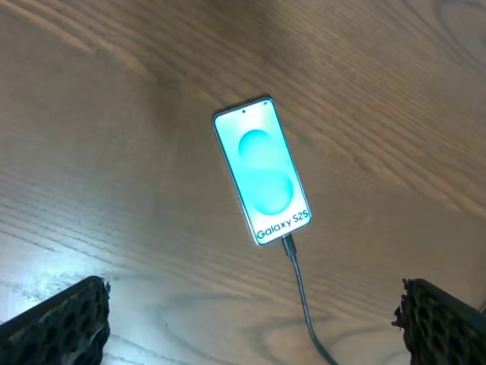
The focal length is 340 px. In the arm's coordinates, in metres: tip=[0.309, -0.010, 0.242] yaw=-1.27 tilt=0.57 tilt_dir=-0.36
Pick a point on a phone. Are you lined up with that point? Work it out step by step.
Phone: at (247, 125)
Where the gripper would land: (158, 210)
Error right in the image ≈ 0.088 m
Error up in the image ≈ 0.086 m
Image right, in the arm's axes = (cos(yaw), sin(yaw)) = (cos(-1.27), sin(-1.27)) = (0.296, -0.955)
Image up, in the arm's axes = (-sin(yaw), cos(yaw)) = (0.955, 0.296)
Move = error right × image right + error up × image up = 0.088 × (0.296, -0.955) + 0.086 × (0.955, 0.296) = (0.108, -0.059) m
New position = tip + move = (0.309, -0.010) + (0.108, -0.059) = (0.417, -0.069) m
Distance to move = √(0.108² + (-0.059)²) = 0.123 m
Lined up (within 0.02 m)? 0.123 ≥ 0.02, so no
